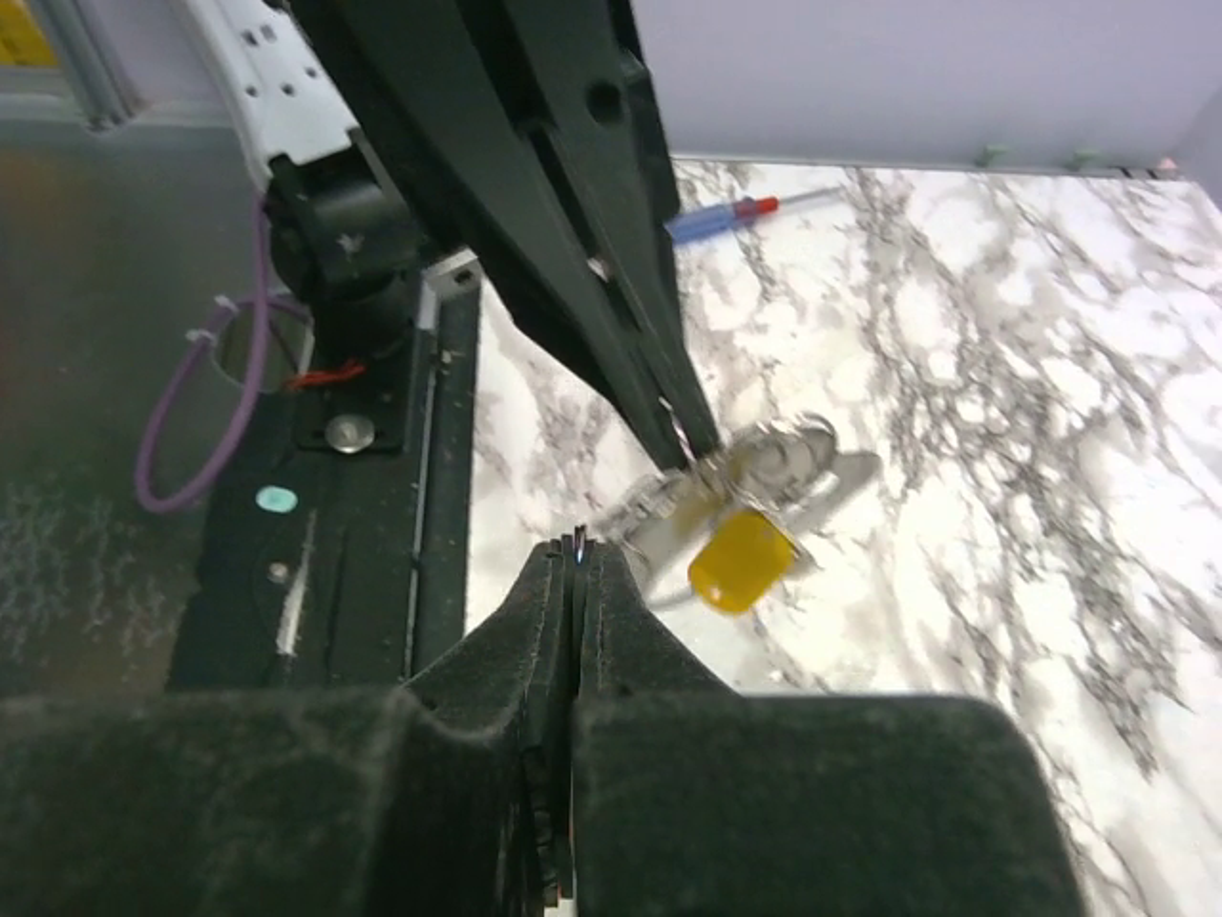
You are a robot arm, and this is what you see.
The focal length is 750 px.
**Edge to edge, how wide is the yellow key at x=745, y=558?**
2.5 centimeters

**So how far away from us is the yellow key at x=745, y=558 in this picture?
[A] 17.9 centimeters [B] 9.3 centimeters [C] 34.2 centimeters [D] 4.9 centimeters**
A

